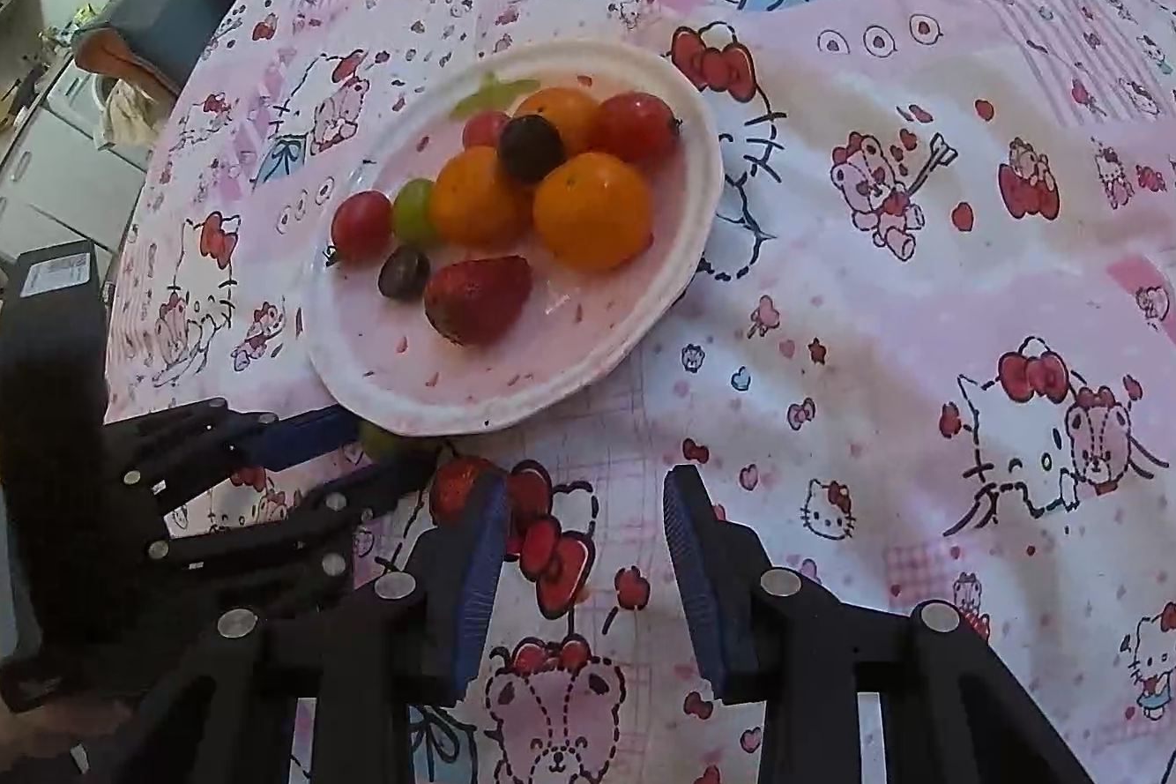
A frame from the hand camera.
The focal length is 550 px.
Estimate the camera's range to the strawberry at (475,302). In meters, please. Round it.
0.20 meters
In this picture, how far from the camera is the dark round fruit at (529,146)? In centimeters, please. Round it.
19 centimeters
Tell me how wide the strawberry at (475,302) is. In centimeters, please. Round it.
4 centimeters
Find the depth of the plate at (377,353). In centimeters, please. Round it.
23 centimeters
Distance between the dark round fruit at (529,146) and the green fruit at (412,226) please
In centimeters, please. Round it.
7 centimeters
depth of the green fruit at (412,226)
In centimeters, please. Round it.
23 centimeters
